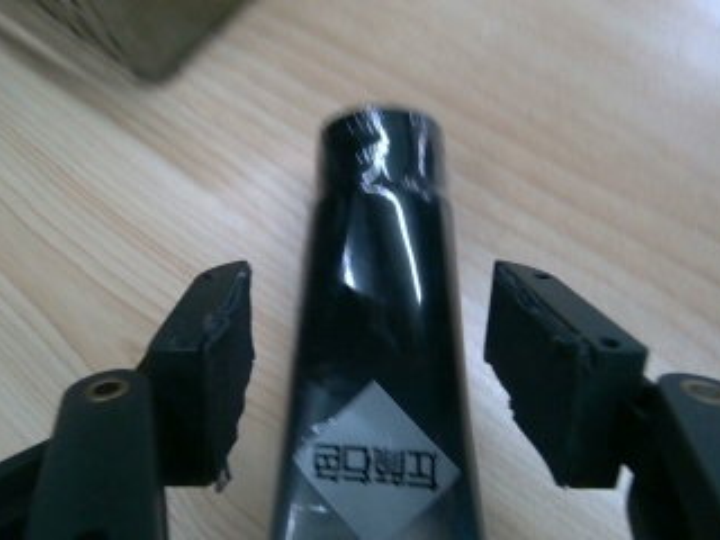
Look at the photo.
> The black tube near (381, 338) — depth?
About 4.7 in from the camera.
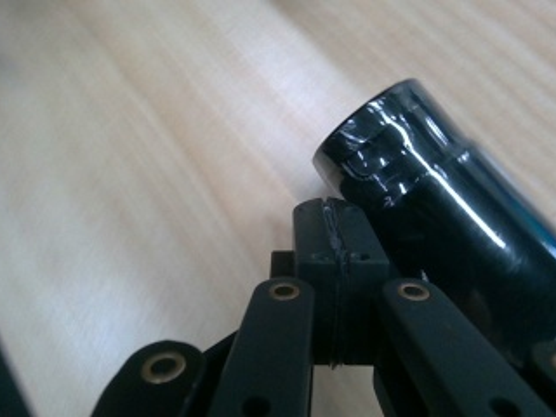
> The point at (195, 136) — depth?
About 5.7 in from the camera.
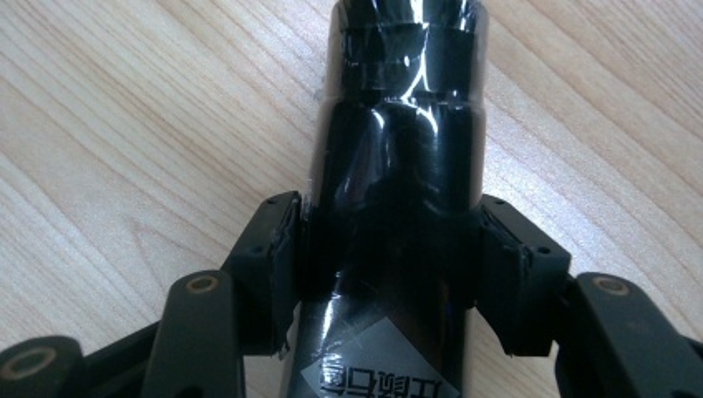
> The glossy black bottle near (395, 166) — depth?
About 2.9 in from the camera.
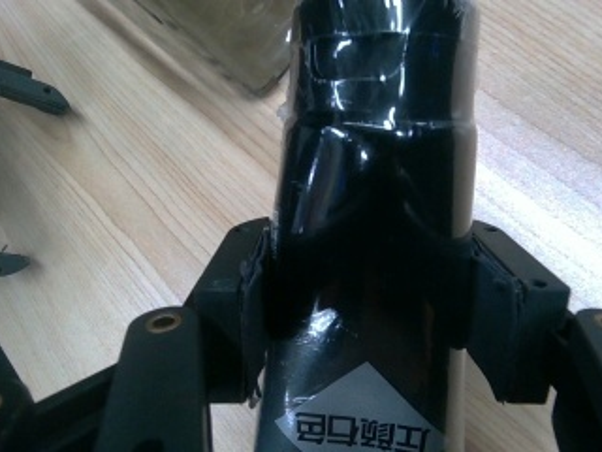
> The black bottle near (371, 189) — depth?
About 2.9 in from the camera.
